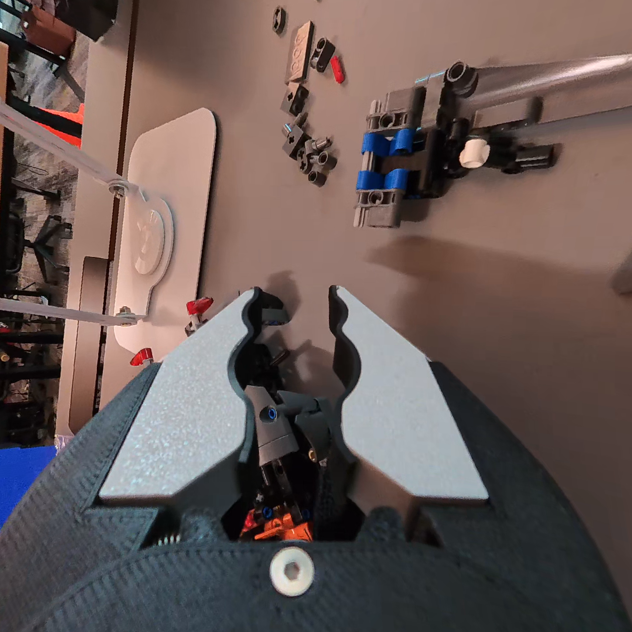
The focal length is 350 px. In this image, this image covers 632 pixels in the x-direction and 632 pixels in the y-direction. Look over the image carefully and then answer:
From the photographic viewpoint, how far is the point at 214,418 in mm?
76

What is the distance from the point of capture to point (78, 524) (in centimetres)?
5.5

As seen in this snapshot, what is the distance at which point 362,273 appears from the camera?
0.189m

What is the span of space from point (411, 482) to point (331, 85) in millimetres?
218

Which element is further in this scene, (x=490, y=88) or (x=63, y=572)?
(x=490, y=88)

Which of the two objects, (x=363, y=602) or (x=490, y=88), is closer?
(x=363, y=602)

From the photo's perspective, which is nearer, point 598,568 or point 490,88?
point 598,568

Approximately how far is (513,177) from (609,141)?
29 millimetres

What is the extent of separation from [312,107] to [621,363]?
20.0cm

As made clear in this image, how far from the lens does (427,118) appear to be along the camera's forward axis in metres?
0.152

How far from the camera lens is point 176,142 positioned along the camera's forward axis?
0.317 meters

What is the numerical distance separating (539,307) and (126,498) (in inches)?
5.74

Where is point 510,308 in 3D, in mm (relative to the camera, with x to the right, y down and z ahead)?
(76, -3, 144)

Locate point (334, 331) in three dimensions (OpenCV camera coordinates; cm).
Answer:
(0.6, 0.6, 12.8)

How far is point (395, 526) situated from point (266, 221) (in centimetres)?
21.3

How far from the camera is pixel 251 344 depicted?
0.340 feet

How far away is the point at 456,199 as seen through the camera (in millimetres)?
160

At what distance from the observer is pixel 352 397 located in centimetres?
8.2

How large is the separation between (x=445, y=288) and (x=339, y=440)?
0.361 feet

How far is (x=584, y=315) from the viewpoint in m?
0.130

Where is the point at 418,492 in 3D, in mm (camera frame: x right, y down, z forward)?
(18, 32, 63)
